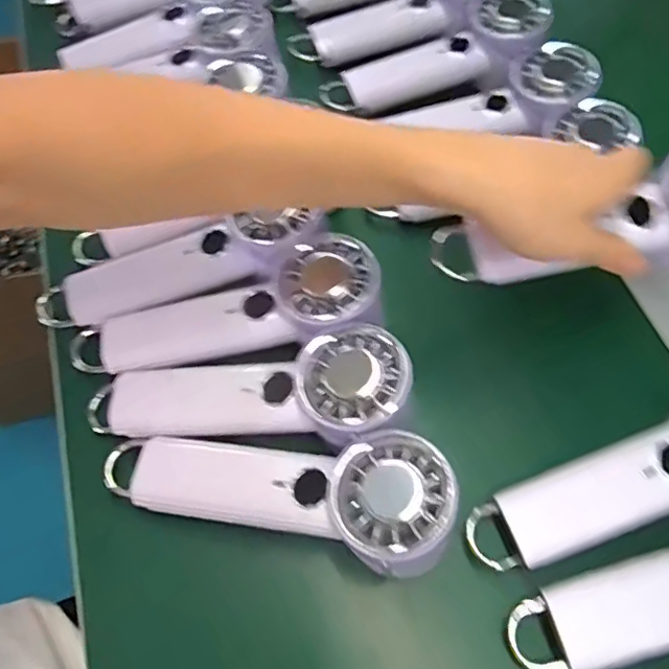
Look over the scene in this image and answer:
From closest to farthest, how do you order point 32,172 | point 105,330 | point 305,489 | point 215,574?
point 32,172
point 305,489
point 105,330
point 215,574

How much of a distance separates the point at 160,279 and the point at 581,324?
304mm

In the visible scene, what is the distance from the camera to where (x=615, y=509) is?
0.317m

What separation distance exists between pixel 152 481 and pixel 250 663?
17.3 centimetres

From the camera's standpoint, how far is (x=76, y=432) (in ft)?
1.225

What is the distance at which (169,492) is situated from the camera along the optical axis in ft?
1.093

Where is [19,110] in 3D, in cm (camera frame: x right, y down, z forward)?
(-14.1, -10.1, 27.2)

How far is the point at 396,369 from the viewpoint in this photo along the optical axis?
12.49 inches

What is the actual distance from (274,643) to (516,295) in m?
0.309

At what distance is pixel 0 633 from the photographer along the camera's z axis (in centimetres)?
41.5

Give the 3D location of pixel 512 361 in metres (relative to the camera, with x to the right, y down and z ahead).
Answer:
(0.139, 0.021, 0.454)

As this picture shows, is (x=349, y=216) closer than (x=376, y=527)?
No

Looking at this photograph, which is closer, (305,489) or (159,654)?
(305,489)

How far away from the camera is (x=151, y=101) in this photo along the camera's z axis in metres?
0.277

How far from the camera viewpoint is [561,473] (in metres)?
0.332

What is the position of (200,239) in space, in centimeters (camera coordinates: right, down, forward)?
(-9.0, -6.4, 40.1)

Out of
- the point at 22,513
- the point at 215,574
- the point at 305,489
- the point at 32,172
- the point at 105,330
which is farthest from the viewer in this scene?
the point at 22,513

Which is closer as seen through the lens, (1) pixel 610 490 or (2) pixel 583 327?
(1) pixel 610 490

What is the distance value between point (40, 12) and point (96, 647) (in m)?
0.553

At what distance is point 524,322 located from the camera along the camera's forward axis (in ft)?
1.469

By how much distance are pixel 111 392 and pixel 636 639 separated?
1.054 feet

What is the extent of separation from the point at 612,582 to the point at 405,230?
274 millimetres

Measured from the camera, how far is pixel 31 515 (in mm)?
1102
